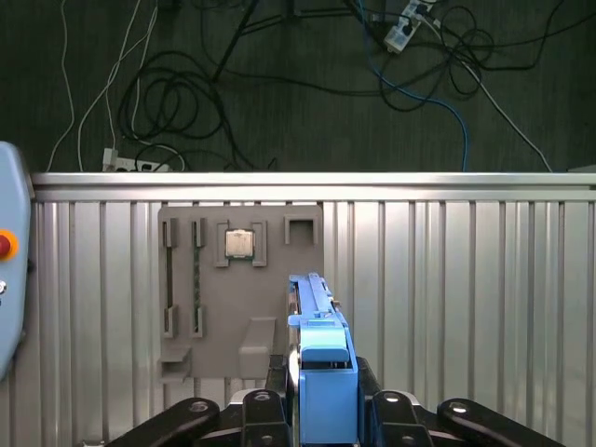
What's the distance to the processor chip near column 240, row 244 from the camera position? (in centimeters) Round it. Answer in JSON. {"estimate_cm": 45}
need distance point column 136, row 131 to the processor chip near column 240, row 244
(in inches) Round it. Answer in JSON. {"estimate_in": 41}
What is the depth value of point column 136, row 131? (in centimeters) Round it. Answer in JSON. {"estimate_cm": 130}
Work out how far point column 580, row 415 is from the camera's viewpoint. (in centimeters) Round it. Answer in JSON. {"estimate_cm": 48}
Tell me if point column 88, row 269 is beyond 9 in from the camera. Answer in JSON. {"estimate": true}
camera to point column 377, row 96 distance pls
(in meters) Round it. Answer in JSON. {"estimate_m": 1.31}
